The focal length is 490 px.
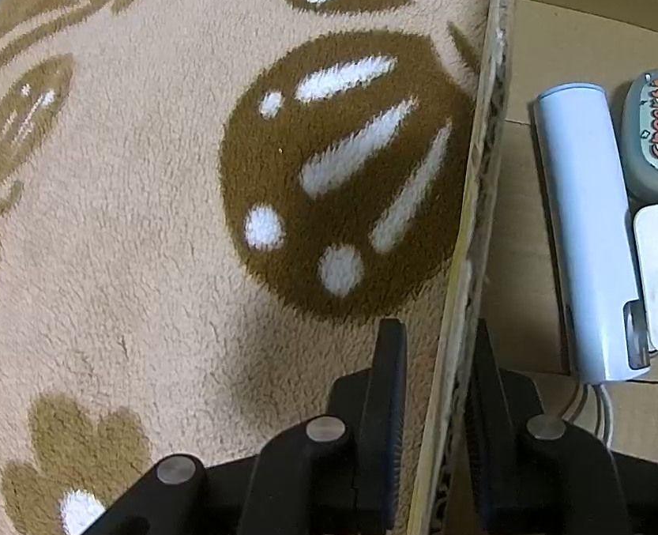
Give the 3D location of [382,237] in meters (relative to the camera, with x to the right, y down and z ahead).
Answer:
(0.020, -0.011, 0.182)

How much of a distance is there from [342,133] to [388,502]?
0.151 meters

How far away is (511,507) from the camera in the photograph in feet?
0.217

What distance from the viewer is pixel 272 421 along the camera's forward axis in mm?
177

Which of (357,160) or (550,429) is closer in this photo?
(550,429)

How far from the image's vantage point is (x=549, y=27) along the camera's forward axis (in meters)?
0.185

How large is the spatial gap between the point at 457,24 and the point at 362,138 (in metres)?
0.071

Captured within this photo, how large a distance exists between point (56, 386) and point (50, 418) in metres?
0.017

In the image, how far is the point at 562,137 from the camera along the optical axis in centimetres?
15.4

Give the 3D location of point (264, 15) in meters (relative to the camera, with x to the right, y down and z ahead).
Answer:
(-0.036, -0.120, 0.214)

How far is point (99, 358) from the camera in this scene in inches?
7.71

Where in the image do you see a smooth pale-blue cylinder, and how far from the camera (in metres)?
[584,231], 0.148 metres

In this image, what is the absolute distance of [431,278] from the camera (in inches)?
6.92

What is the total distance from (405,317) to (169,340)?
0.095 metres

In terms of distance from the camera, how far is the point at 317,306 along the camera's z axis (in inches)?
7.14

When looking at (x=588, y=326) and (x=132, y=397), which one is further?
(x=132, y=397)

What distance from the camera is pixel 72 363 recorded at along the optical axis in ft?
0.650

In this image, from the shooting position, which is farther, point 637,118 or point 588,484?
point 637,118
